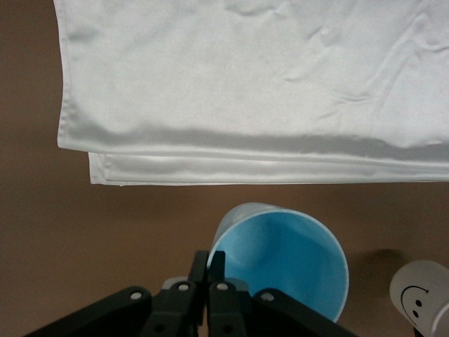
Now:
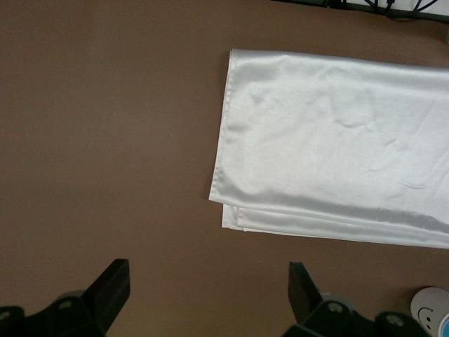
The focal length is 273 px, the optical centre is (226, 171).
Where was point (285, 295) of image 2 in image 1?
[190, 264]
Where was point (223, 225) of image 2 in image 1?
[92, 181]
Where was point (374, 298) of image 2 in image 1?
hidden
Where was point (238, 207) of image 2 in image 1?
[105, 153]
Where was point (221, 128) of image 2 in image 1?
[60, 40]
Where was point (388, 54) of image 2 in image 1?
out of view
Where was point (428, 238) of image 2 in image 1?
[375, 170]
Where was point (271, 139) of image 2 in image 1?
[135, 48]
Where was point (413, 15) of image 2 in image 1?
out of view
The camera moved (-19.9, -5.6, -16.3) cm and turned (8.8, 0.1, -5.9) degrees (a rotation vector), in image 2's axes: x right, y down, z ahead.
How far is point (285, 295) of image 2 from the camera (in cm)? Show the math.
Same point in image 1: (190, 264)
Lens distortion: small
Without the rotation = (190, 264) rotated by (-8.8, -0.1, 5.9) degrees = (175, 309)
Disparity in x = 175 − 285 = -110 px
Pixels from centre = 175 − 226 = -51 px
Depth = (focal length × move right − pixels from centre × move ahead) ÷ disparity = (273 × (-19.9) − (-51) × (-16.3)) ÷ (-110) = (-5432.7 − 831.3) ÷ (-110) = -6264 ÷ (-110) = 56.9 cm
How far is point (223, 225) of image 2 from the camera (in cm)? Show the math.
Same point in image 1: (92, 181)
Lens distortion: small
Without the rotation = (92, 181) rotated by (-8.8, -0.1, 5.9) degrees = (87, 209)
Disparity in x = 87 − 223 = -136 px
Pixels from centre = 87 − 226 = -139 px
Depth = (focal length × move right − pixels from centre × move ahead) ÷ disparity = (273 × (-19.9) − (-139) × (-16.3)) ÷ (-136) = (-5432.7 − 2265.7) ÷ (-136) = -7698.4 ÷ (-136) = 56.6 cm
